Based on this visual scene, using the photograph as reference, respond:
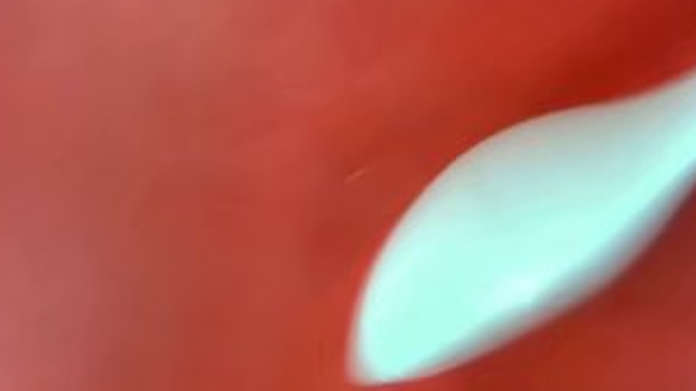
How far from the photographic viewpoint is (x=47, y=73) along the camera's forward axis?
0.13 metres

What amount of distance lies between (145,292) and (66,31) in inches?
1.86

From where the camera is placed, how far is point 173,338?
135mm

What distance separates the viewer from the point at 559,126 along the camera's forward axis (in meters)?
0.11

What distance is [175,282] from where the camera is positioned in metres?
0.13

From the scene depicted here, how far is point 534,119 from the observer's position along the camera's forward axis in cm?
11.2

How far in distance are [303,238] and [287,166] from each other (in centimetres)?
1.2

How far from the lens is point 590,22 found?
0.11m

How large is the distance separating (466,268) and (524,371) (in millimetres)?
20

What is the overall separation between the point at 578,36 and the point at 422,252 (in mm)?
39

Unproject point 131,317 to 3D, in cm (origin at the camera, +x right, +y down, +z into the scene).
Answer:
(-4.0, 2.2, 13.6)

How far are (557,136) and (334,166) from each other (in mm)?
34

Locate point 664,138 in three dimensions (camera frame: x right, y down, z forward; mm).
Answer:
(44, -8, 108)

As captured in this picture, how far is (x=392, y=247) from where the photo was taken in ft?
0.39

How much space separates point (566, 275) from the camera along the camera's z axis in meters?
0.12

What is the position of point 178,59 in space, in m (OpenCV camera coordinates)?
(-0.028, -0.022, 0.120)

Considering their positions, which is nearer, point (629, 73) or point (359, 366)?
point (629, 73)

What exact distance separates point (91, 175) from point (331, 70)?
0.155 ft

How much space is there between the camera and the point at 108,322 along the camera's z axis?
13.7 centimetres

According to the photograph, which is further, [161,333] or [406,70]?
[161,333]

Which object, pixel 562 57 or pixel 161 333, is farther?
pixel 161 333
